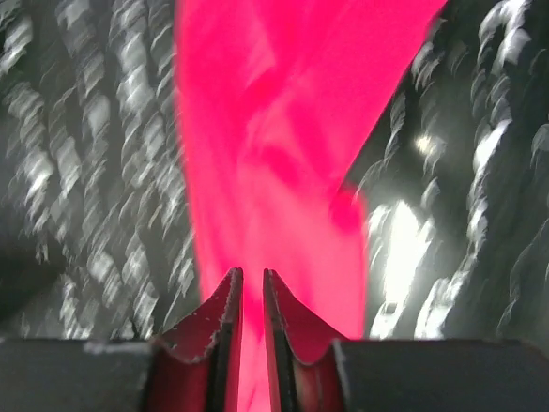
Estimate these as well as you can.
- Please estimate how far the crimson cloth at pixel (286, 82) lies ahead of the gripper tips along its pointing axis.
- 19.7 centimetres
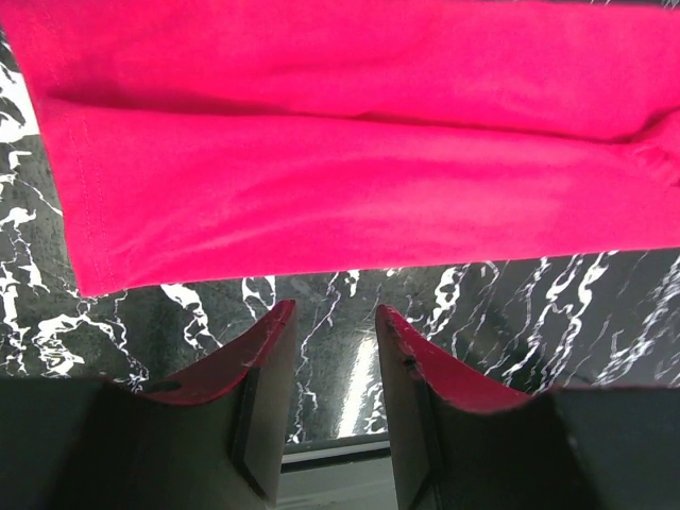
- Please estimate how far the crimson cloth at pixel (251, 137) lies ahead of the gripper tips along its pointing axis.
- 11.9 centimetres
